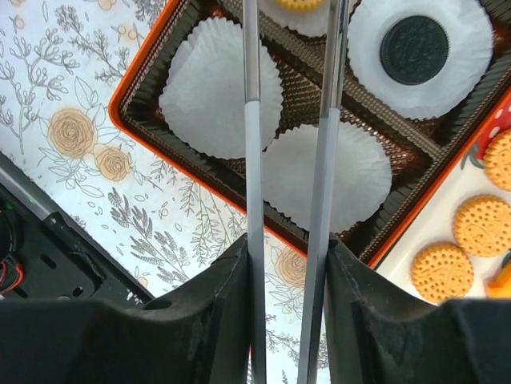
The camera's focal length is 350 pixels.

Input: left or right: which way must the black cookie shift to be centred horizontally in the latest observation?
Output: Left.
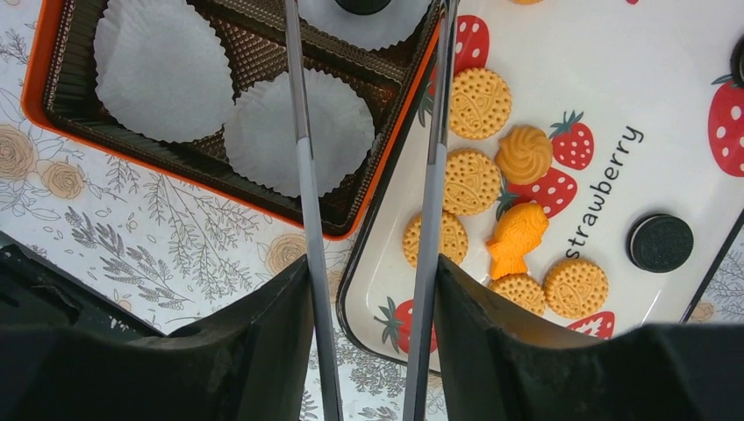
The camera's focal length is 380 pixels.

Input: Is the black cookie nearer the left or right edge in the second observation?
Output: Right.
